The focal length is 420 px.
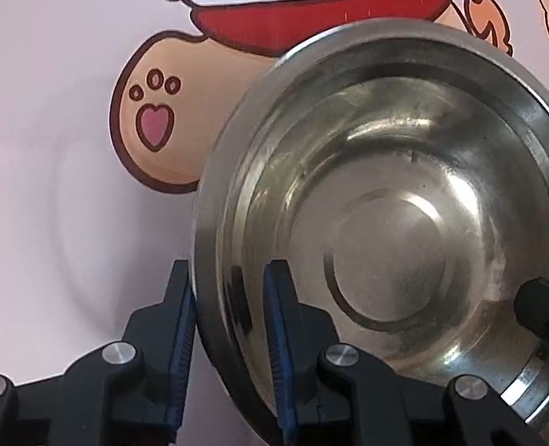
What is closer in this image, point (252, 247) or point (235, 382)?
point (235, 382)

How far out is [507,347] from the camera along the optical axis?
14.7 cm

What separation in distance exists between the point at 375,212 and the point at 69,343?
128 millimetres

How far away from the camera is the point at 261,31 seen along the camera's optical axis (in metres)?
0.170

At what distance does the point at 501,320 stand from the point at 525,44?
161 millimetres

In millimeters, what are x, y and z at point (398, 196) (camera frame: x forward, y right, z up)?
(166, 50, 10)

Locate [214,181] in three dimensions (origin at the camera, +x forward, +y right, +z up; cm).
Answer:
(11.0, -1.6, 1.1)

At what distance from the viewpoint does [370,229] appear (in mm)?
164

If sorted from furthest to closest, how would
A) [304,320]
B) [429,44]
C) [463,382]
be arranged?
[429,44] > [304,320] > [463,382]

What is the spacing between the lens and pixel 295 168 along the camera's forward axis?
147 millimetres

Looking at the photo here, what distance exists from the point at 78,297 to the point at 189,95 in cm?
9.1

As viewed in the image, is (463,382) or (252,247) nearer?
(463,382)

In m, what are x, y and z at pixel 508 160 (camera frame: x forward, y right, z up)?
(0.153, 0.096, 0.022)

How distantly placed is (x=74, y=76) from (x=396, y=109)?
0.129m

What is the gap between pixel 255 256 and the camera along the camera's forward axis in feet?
0.452

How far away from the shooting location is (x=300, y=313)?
0.326 ft

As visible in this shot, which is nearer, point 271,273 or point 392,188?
point 271,273

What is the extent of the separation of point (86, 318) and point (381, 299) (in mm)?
113

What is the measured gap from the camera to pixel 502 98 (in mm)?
140

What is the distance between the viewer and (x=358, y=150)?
0.159 metres

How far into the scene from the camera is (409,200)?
16.7cm

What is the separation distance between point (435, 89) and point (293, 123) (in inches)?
2.30

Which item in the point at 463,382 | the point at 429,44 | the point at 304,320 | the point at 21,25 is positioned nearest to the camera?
the point at 463,382
